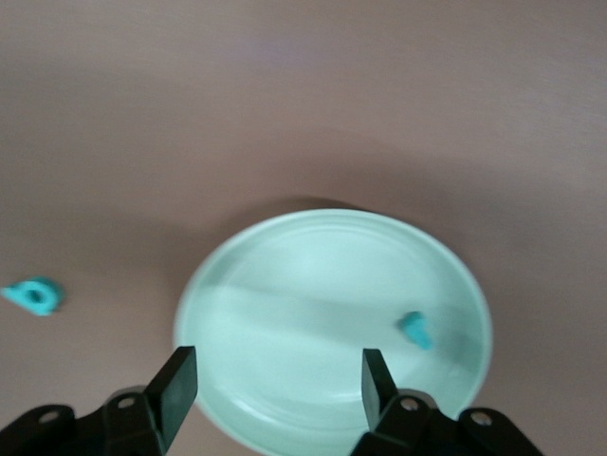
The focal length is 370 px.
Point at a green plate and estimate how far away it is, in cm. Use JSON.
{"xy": [313, 295], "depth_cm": 24.5}
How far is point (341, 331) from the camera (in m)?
0.254
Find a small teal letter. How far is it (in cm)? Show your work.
Pixel: (416, 329)
Endpoints: (405, 315), (432, 346)
Size in the image = √((432 - 405)² + (346 - 315)²) = 41 px
Real size ≈ 2.9 cm
Depth = focal length · real size / size in the image = 370 · 2.9 / 41 = 26.2 cm
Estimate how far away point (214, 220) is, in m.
0.234
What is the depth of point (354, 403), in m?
0.273
